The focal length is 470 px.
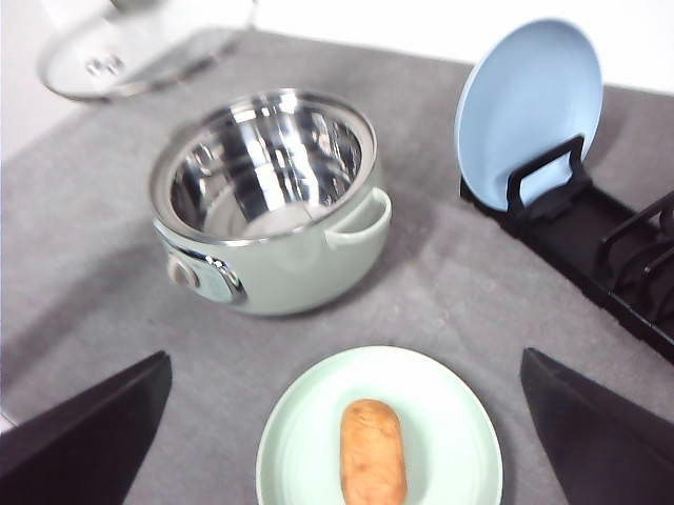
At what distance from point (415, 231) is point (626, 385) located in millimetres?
266

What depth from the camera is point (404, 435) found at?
16.50 inches

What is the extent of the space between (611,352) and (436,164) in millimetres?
321

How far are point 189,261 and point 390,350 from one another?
8.24 inches

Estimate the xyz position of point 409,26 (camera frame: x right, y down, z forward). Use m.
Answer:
(0.108, -0.386, 0.822)

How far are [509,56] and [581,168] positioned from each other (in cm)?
16.6

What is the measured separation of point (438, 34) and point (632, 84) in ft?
1.009

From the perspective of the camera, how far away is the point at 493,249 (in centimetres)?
54.4

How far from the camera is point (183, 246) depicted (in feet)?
1.464

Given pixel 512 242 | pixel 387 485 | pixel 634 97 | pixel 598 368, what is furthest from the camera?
pixel 634 97

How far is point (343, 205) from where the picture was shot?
0.440 metres

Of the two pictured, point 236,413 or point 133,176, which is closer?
point 236,413

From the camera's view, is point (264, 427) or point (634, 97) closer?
point (264, 427)

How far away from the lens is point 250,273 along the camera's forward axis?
442 mm

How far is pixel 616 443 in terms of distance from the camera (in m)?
0.079

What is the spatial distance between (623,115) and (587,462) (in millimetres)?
700

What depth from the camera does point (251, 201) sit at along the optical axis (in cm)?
60.1

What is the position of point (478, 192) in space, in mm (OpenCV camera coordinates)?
(146, -65, 527)

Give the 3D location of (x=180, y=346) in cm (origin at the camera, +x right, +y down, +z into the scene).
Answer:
(-18.0, 10.4, 52.0)

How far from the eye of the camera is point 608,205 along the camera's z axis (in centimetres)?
54.5

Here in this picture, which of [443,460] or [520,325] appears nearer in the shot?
[443,460]

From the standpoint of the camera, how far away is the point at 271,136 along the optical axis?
575 millimetres

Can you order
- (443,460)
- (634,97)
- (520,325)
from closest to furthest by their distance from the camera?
(443,460) → (520,325) → (634,97)
